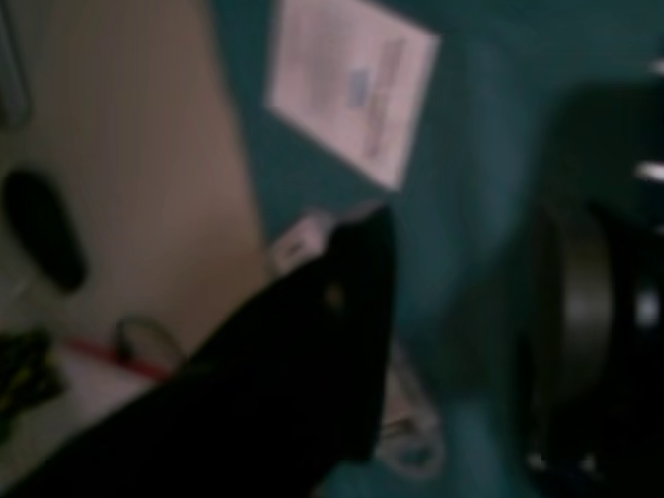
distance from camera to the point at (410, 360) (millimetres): 298
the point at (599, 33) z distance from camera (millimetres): 184
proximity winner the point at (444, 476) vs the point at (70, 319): point at (444, 476)
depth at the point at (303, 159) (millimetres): 318
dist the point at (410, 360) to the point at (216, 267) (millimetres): 167
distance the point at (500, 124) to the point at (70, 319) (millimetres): 537
